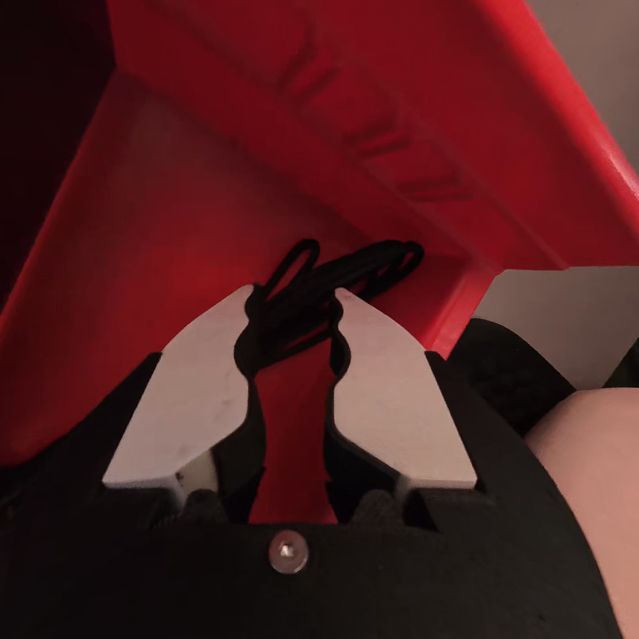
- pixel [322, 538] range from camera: 5.2 centimetres
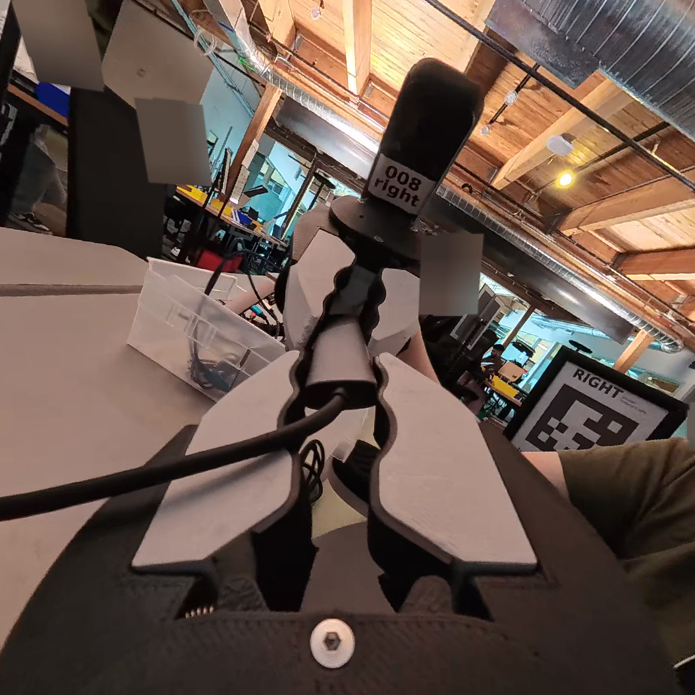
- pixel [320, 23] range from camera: 528.1 centimetres
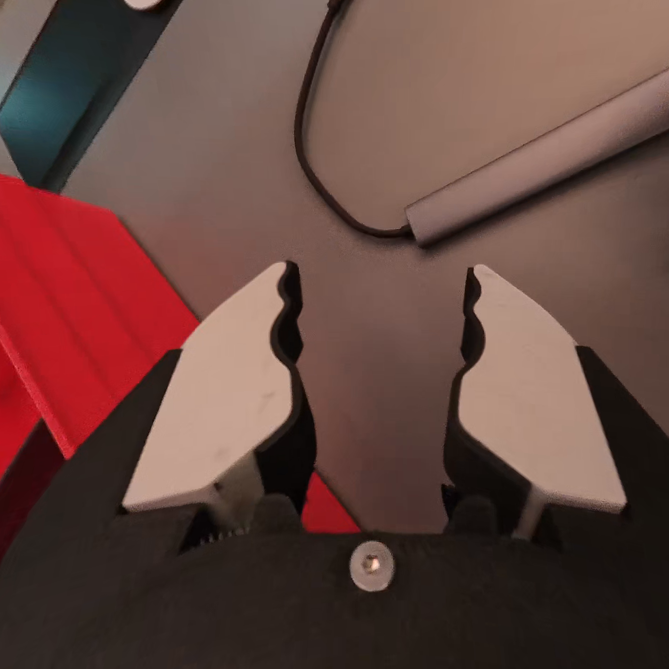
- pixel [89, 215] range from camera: 25.6 centimetres
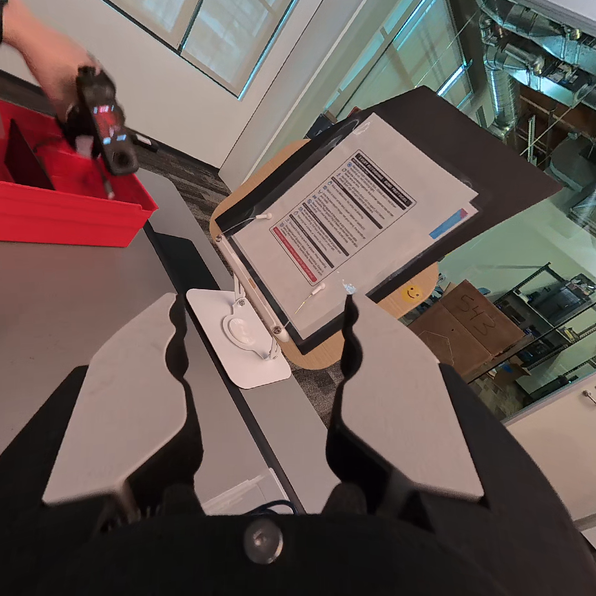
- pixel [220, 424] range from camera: 45.3 centimetres
